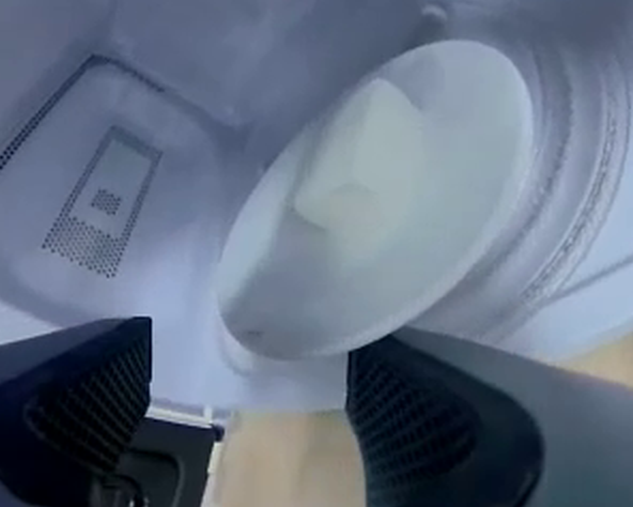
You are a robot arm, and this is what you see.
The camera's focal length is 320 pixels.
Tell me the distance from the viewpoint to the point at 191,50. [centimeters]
It's roughly 23.9 centimeters from the lens.

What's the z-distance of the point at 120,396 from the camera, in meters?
I'd say 0.079 meters.

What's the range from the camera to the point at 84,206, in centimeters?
Approximately 19.1 centimeters.

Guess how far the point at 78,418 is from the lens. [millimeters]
It's about 59 millimeters away.

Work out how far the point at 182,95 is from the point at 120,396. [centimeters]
Estimated: 29.3 centimeters.

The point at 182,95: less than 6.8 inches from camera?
nope

